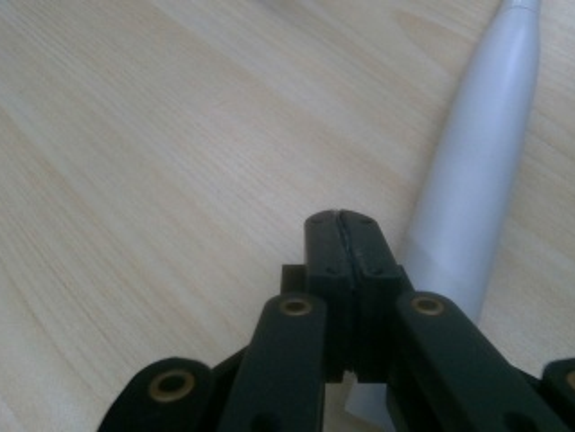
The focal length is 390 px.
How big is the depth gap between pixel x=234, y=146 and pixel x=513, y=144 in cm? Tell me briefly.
About 2.1 cm.
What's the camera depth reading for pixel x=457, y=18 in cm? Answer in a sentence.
The depth is 16.5 cm.
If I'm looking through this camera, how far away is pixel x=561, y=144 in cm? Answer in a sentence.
It's about 13.8 cm away.
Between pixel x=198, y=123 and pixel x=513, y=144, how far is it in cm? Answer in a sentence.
I get 11.6 cm.
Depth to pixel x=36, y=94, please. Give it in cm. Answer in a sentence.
It's roughly 17.0 cm from the lens.
